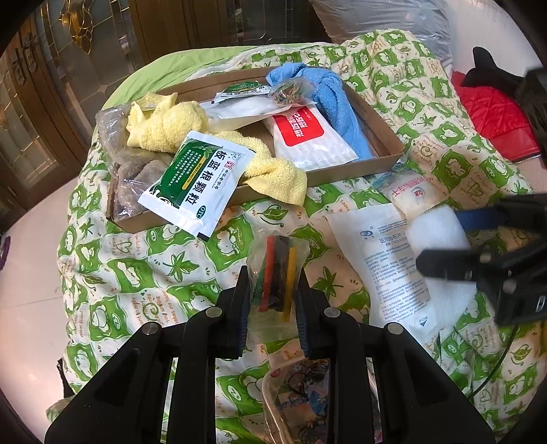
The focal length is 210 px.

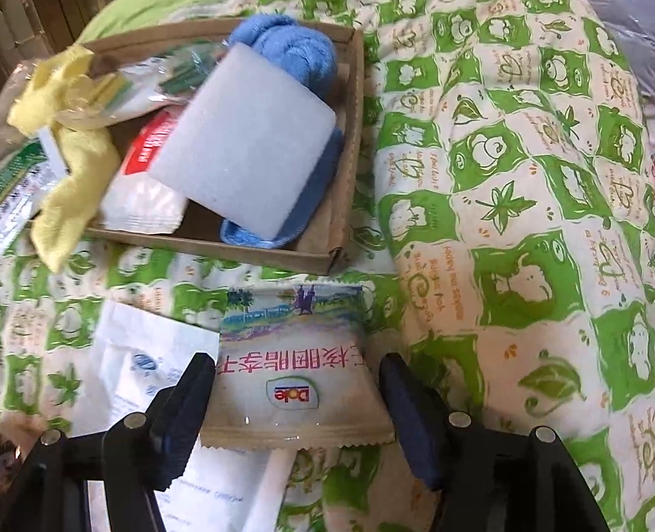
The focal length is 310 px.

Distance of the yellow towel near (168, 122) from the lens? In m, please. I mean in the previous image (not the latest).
about 0.16 metres
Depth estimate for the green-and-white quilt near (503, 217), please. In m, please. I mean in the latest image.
about 0.13 metres
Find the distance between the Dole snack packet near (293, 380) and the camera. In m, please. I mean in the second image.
about 0.10 metres
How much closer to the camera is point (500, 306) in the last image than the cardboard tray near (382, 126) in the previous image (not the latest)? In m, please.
0.10 metres
